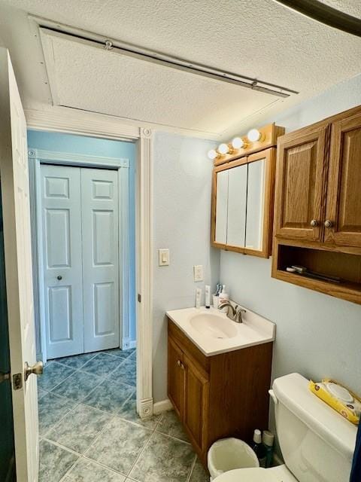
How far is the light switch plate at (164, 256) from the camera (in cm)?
189.4
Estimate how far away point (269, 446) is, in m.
1.493
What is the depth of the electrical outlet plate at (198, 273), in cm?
202.7
